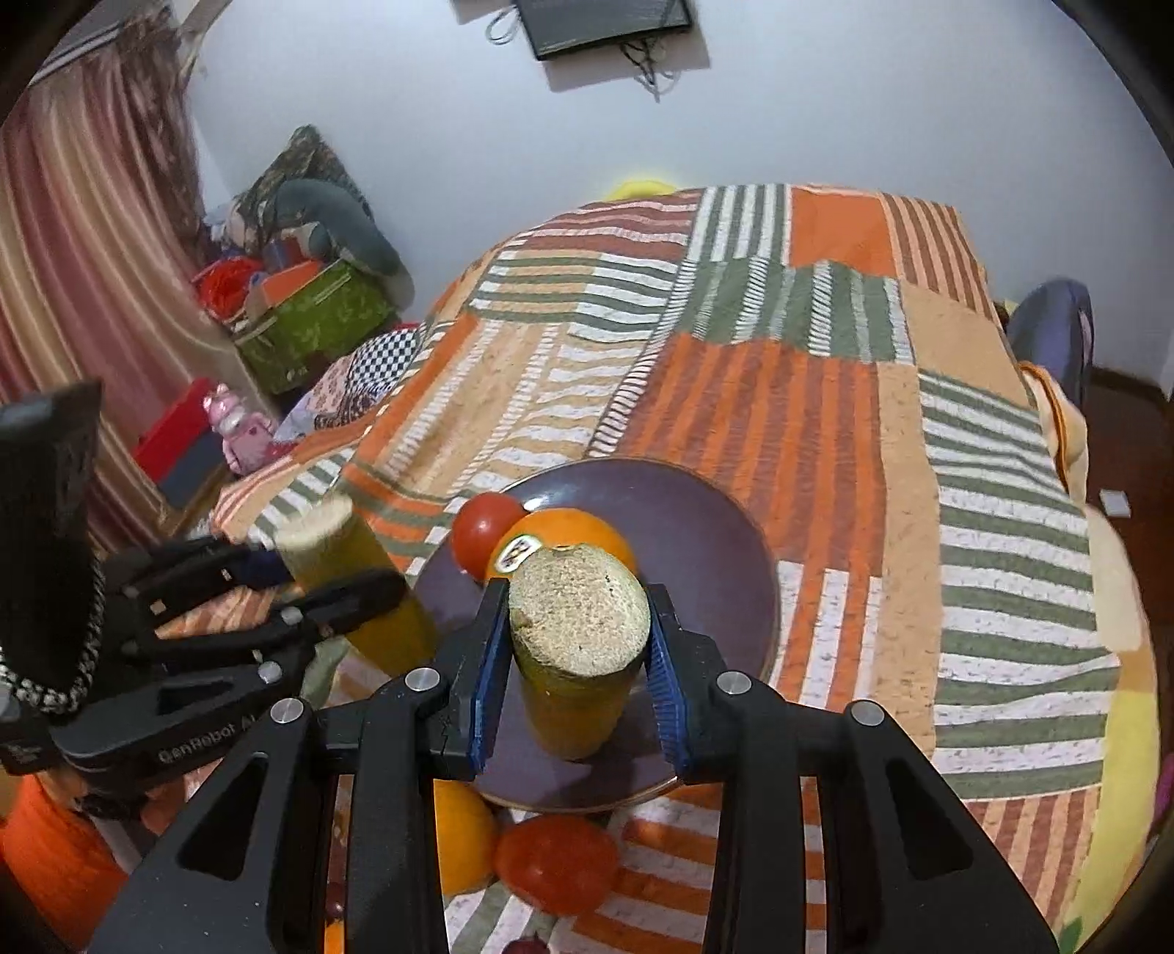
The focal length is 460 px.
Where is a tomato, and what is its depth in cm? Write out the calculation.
Position in the image: (483, 521)
Edge pixels: (458, 564), (504, 494)
Span in the image = sqrt((504 - 458)**2 + (564 - 494)**2) = 84 px
True span ~ 4.5 cm
Depth = focal length * true span / span in the image = 460 * 4.5 / 84 = 24.6 cm
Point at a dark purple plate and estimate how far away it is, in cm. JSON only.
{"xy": [690, 538], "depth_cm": 21.8}
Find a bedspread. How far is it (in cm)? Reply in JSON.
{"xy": [797, 346], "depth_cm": 29.6}
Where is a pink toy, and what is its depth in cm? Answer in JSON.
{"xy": [246, 432], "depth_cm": 77.0}
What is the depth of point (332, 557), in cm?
14.3
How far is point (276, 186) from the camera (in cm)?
101.7
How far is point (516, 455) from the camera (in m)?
0.304
